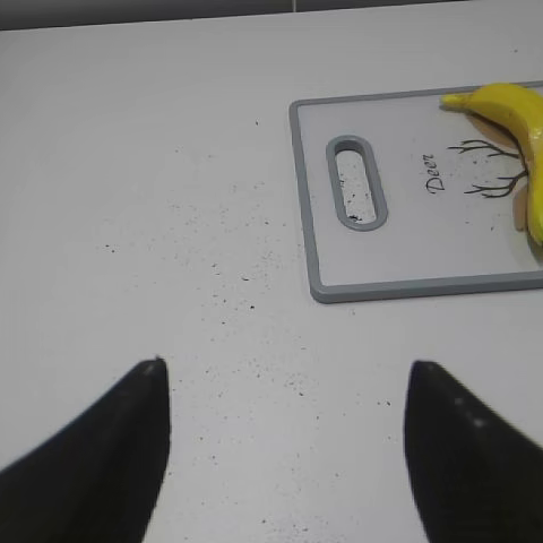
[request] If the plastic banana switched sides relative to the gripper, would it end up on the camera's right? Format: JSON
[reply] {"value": "no"}
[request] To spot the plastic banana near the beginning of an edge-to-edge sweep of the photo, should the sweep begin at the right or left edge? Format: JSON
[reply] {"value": "right"}
